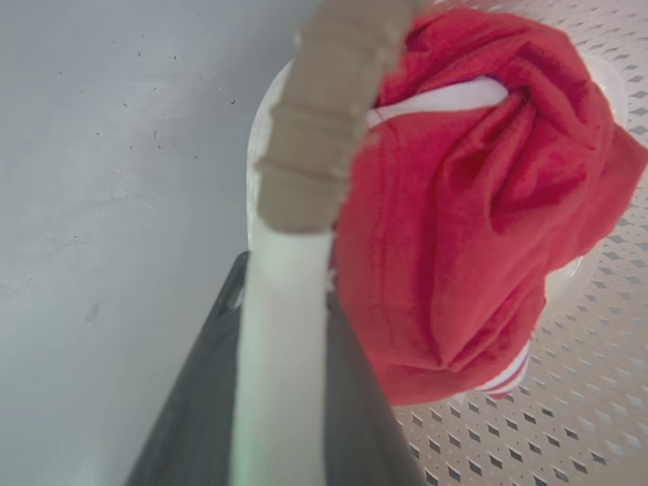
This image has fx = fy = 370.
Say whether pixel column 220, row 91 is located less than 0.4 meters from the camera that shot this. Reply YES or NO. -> YES
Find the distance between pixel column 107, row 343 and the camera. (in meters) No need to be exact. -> The camera is 0.34 meters from pixel column 107, row 343.
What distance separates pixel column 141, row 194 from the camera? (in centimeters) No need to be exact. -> About 31 centimeters.
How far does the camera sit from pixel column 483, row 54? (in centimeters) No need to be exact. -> 15 centimeters, roughly.
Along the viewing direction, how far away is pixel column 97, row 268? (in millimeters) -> Estimated at 311 millimeters.
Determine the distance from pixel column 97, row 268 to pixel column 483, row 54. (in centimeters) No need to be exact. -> Approximately 32 centimeters.
